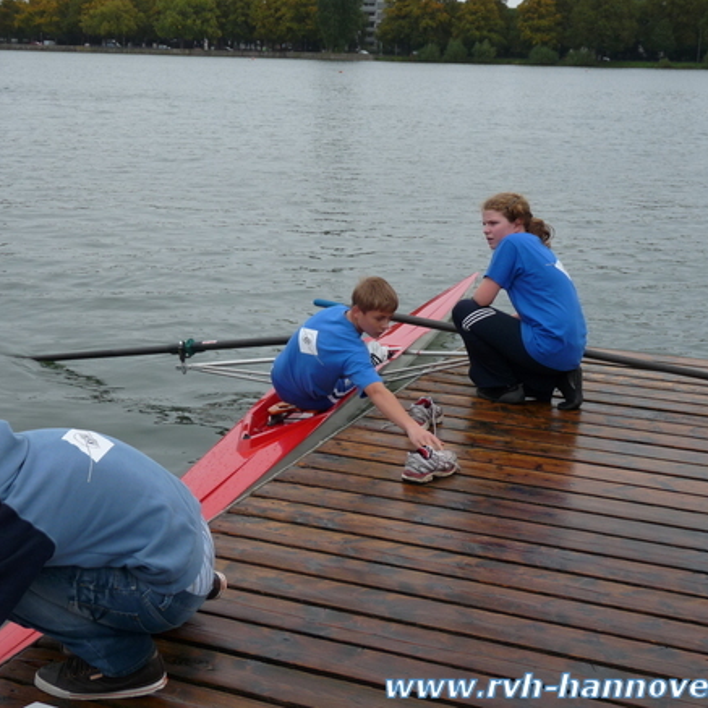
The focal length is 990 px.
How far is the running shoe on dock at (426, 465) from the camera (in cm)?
526.6
